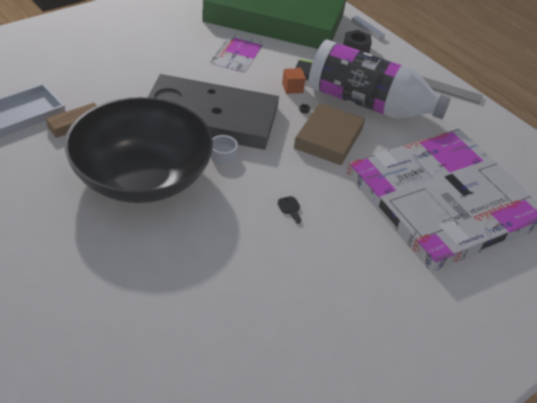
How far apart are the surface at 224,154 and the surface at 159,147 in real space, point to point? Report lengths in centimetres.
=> 8.1
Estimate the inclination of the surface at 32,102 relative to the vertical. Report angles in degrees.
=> 90
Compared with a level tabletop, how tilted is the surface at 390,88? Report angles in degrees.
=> 54
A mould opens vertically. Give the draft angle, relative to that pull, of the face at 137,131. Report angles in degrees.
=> 49
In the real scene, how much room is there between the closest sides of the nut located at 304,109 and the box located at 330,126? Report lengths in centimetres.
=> 1.0
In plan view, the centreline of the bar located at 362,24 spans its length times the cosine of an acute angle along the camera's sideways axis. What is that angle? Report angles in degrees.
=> 52
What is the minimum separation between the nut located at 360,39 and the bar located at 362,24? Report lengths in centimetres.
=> 2.5
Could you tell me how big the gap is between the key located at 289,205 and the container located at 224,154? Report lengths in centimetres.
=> 8.4
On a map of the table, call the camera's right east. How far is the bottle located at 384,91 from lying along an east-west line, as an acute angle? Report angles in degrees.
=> 26
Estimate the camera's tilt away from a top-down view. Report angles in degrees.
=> 45
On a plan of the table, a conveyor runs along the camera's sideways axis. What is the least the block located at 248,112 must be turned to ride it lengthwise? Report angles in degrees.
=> 11
